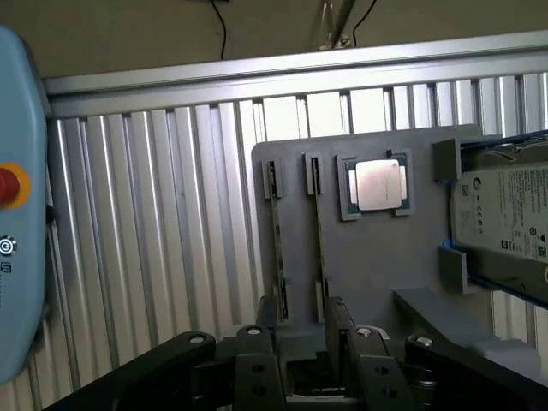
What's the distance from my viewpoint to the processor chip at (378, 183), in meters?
Depth: 0.288 m.
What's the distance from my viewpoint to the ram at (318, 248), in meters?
Depth: 0.305 m.
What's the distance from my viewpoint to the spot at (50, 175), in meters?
Depth: 0.308 m.
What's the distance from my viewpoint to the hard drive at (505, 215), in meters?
Depth: 0.229 m.
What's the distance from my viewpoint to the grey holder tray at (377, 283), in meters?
Depth: 0.307 m.
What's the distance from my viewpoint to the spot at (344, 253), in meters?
Depth: 0.305 m.
